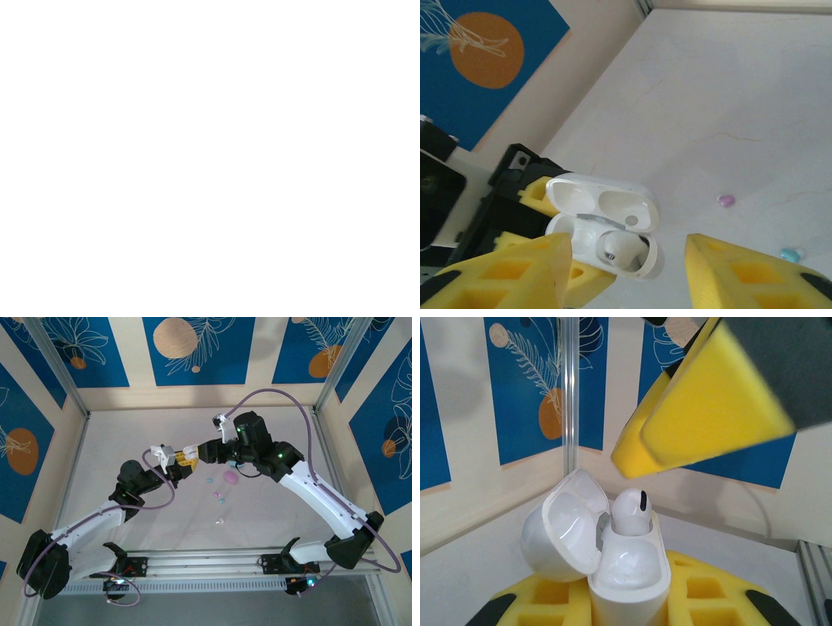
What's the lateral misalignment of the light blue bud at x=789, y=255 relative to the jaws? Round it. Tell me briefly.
Roughly 21cm right.
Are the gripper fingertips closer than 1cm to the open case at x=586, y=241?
No
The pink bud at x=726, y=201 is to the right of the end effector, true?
Yes
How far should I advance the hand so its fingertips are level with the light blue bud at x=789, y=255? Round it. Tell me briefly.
The light blue bud at x=789, y=255 is 17cm ahead.
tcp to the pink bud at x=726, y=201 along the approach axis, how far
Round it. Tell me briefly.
Close to 26cm.
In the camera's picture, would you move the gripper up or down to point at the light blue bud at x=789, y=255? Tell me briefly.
It has to go down to point at the light blue bud at x=789, y=255.
